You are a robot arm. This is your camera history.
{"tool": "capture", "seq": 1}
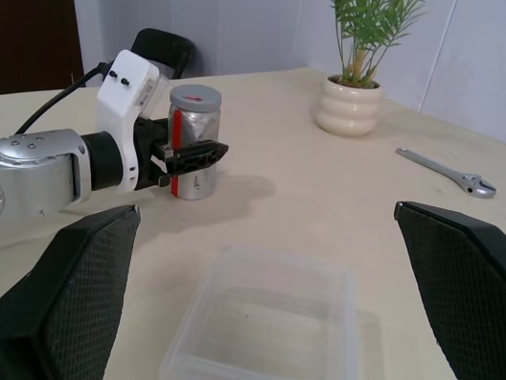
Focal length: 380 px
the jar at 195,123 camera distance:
0.335 m
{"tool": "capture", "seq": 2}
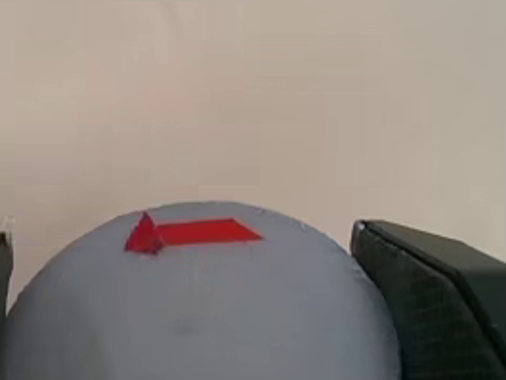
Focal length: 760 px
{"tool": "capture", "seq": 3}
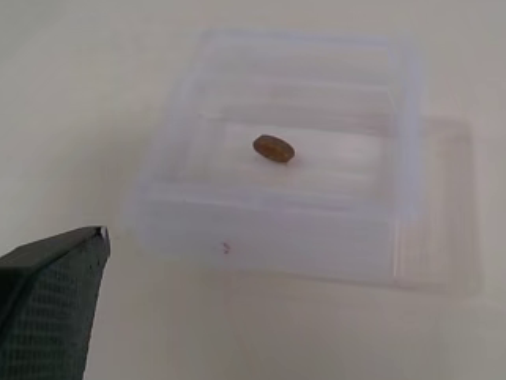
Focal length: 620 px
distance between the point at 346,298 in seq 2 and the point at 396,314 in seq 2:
0.006 m
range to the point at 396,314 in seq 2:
0.090 m
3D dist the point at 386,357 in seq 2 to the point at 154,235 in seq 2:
0.031 m
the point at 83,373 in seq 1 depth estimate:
0.066 m
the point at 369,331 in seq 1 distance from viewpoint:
0.258 m
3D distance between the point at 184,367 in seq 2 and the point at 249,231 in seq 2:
0.023 m
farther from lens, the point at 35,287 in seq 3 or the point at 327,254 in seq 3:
The point at 327,254 in seq 3
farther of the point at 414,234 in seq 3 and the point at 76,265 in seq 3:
The point at 414,234 in seq 3
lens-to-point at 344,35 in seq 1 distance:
0.553 m
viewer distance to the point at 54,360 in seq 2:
0.080 m
